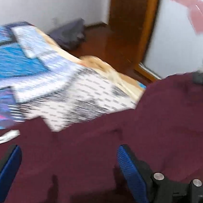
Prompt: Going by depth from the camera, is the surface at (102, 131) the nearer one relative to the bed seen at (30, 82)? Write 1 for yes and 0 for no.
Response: 1

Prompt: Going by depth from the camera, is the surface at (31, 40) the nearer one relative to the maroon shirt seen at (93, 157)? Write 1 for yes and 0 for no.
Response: 0

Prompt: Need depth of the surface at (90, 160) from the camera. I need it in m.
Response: 0.211 m

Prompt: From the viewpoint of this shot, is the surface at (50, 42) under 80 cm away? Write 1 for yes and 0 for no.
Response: 1

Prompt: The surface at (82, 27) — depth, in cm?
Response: 147.6 cm

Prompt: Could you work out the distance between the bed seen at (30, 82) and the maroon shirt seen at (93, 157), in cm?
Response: 29.4 cm

